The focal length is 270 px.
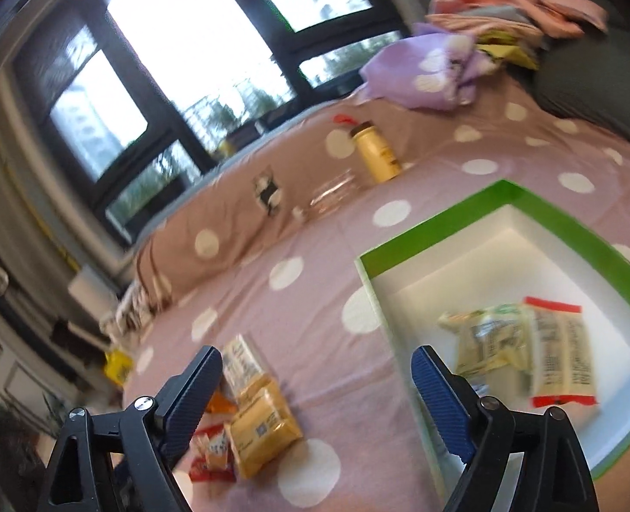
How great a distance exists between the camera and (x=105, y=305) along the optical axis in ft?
2.974

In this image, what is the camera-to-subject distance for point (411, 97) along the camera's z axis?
48.1 cm

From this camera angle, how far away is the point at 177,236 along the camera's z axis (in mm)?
623

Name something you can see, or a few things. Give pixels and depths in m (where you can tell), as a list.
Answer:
- red-edged white packet [561,352]
- grey sofa [600,67]
- green-white packet [489,338]: 0.158 m
- clear container [332,191]
- yellow packet [264,428]: 0.214 m
- yellow bottle [375,152]: 0.528 m

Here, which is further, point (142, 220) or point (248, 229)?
point (142, 220)

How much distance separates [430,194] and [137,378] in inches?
27.31

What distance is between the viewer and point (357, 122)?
0.542 meters

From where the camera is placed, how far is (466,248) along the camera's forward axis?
276 millimetres

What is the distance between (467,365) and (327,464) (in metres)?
0.148

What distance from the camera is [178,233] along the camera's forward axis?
62.2cm

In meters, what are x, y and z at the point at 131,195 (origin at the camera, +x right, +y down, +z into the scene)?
(-0.966, -0.336, 1.140)

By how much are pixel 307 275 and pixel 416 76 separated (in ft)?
1.622

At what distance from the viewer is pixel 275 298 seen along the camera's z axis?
0.416 meters

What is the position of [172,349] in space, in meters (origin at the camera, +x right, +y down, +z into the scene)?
(-0.288, 0.182, 0.459)

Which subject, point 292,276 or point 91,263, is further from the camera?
point 91,263

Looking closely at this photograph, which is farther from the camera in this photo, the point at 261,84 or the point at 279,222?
the point at 261,84

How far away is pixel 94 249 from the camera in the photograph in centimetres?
103.2

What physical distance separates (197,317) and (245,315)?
15.2cm
